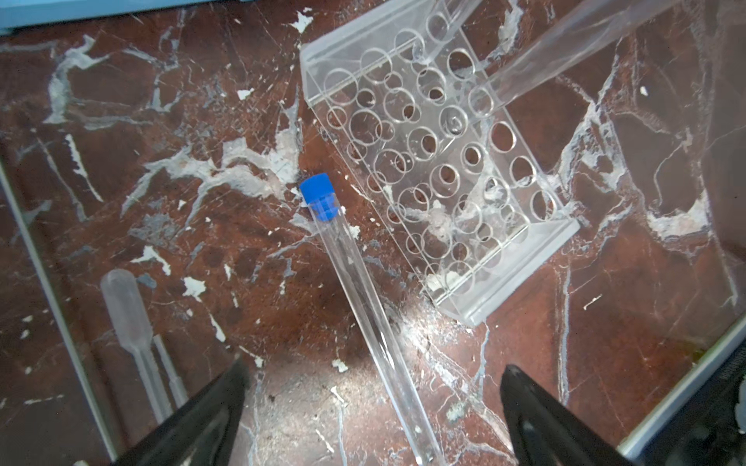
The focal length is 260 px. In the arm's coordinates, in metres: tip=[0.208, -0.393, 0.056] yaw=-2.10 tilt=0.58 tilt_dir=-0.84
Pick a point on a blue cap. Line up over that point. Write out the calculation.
Blue cap: at (316, 189)
Going straight down, the gripper lands at: (351, 341)
Gap right in the picture ≈ -0.020 m
Gap up in the picture ≈ 0.073 m
Picture right, in the arm's axes = (cos(yaw), sin(yaw)) = (cos(-2.10), sin(-2.10)) = (-0.505, -0.863)
Picture up, in the arm's axes = (-sin(yaw), cos(yaw)) = (0.863, -0.505)
Move = gap right × picture right + gap up × picture up = -0.020 × (-0.505, -0.863) + 0.073 × (0.863, -0.505) = (0.073, -0.020) m
Goal = tip + move = (0.208, -0.393) + (0.073, -0.020) = (0.281, -0.413) m
Length of the move = √(0.073² + (-0.020)²) = 0.076 m
Already lined up (within 0.02 m)? 0.076 ≥ 0.02, so no
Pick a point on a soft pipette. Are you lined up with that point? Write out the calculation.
Soft pipette: at (125, 298)
Going straight down, the gripper lands at: (351, 341)
Gap right in the picture ≈ -0.102 m
Gap up in the picture ≈ 0.026 m
Picture right, in the arm's axes = (cos(yaw), sin(yaw)) = (cos(-2.10), sin(-2.10)) = (-0.505, -0.863)
Picture up, in the arm's axes = (-sin(yaw), cos(yaw)) = (0.863, -0.505)
Move = gap right × picture right + gap up × picture up = -0.102 × (-0.505, -0.863) + 0.026 × (0.863, -0.505) = (0.074, 0.075) m
Goal = tip + move = (0.208, -0.393) + (0.074, 0.075) = (0.282, -0.318) m
Length of the move = √(0.074² + 0.075²) = 0.105 m
Lined up (within 0.02 m)? 0.105 ≥ 0.02, so no
